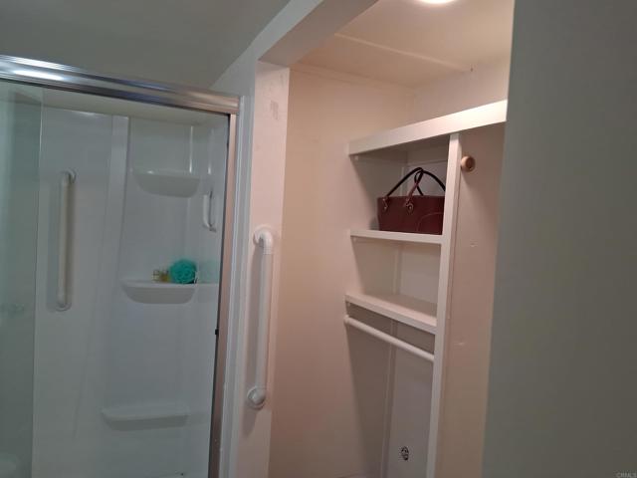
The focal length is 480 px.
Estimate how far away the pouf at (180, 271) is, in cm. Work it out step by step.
Opposite edges: (167, 271), (197, 271)
Actual size ≈ 15.2 cm
Size in the image = 197 - 167 = 30 px
Distance from the camera = focal length * actual size / size in the image = 480 * 15.2 / 30 = 243.2 cm
